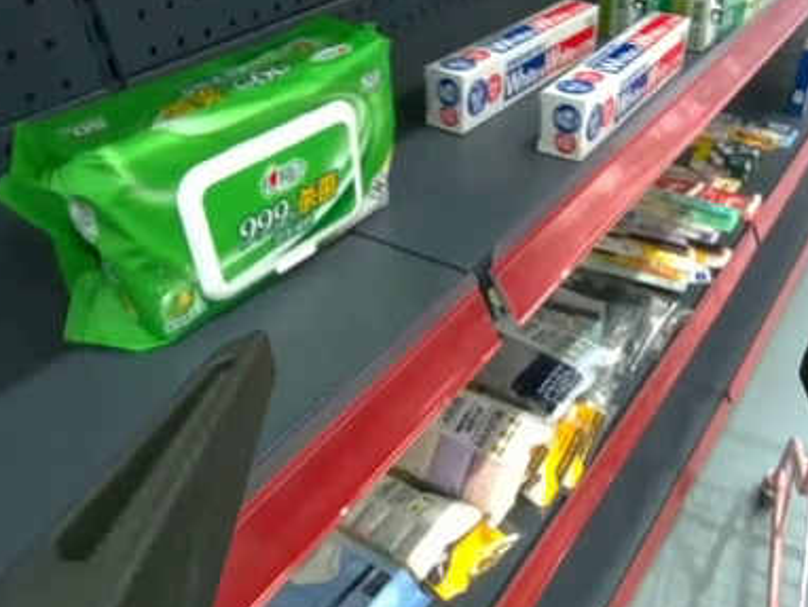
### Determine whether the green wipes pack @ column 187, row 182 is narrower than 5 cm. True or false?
false

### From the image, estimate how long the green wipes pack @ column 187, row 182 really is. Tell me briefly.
Around 18 cm long.

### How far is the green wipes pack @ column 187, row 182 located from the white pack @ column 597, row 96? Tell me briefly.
Roughly 28 cm.

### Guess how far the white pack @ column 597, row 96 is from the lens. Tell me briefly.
It's roughly 46 cm from the lens.

